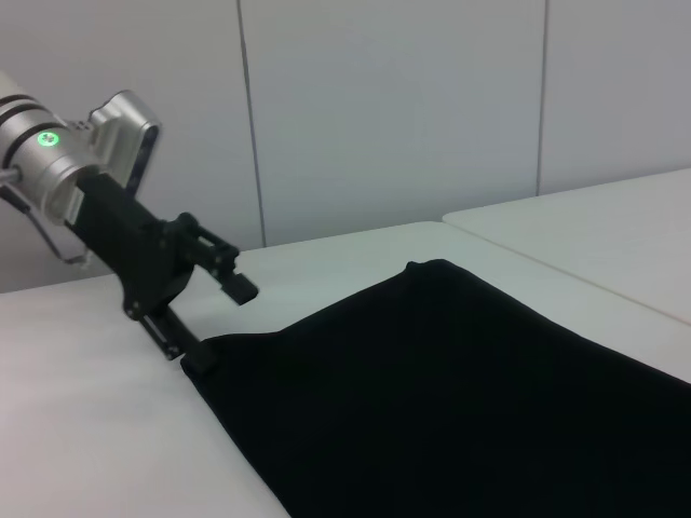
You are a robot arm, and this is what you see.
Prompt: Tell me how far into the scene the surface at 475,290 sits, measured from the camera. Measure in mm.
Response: Approx. 574mm

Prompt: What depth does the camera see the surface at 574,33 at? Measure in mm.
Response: Approx. 885mm

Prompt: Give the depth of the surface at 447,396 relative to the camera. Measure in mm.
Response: Approx. 413mm

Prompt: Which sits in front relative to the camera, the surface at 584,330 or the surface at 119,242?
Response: The surface at 119,242

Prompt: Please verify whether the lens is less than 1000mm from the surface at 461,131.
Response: Yes

